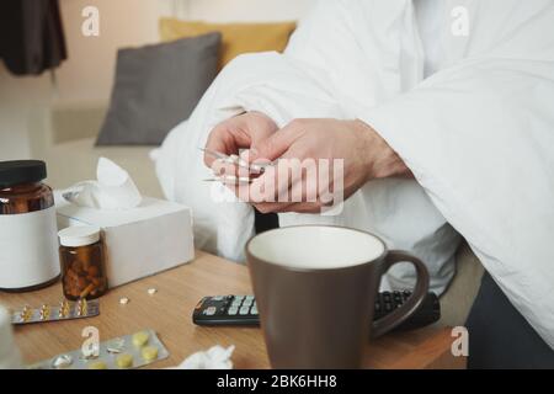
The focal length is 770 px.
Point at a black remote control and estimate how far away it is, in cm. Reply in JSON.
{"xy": [251, 318], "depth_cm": 64.6}
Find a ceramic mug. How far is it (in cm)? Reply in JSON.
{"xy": [324, 293], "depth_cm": 52.5}
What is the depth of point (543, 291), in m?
0.683
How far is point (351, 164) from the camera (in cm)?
71.8
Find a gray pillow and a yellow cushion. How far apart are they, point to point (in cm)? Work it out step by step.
Gray pillow: at (158, 89), depth: about 178.0 cm
Yellow cushion: at (232, 36), depth: about 179.3 cm
Offset across the image: about 21.1 cm
Depth offset = 179.3 - 178.0 = 1.3 cm
Distance = sqrt(offset across the image^2 + depth offset^2) = sqrt(21.1^2 + 1.3^2) = 21.1 cm
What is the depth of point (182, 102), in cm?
173.7
